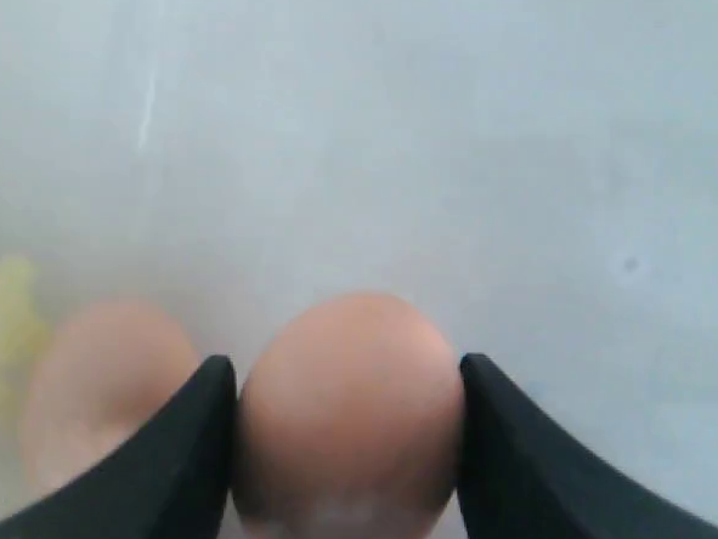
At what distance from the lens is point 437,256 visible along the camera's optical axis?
14.9 centimetres

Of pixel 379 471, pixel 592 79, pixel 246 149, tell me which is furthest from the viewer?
pixel 246 149

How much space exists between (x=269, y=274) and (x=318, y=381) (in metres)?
0.065

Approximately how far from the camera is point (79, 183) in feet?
0.558

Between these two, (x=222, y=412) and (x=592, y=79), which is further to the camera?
(x=592, y=79)

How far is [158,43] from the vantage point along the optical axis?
6.15 inches

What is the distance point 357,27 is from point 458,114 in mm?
32

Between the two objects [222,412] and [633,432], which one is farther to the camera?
[633,432]

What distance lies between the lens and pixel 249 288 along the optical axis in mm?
162

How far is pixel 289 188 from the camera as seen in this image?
15.5 centimetres

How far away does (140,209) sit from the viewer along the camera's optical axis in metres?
0.167

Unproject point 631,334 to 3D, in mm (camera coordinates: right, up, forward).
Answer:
(63, -15, 141)

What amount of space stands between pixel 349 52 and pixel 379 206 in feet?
0.126

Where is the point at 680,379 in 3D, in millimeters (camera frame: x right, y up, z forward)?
(73, -25, 140)

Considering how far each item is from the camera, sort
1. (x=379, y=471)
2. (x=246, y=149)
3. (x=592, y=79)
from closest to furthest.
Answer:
(x=379, y=471) < (x=592, y=79) < (x=246, y=149)

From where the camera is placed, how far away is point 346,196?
5.96 inches

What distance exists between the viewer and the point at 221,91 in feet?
0.507

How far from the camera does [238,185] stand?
158 mm

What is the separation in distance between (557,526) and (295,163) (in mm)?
107

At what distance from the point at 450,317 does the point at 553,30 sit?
0.231 feet

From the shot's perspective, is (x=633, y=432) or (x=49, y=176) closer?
(x=633, y=432)

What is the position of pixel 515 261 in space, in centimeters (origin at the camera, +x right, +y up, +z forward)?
(3.8, 0.2, 14.4)
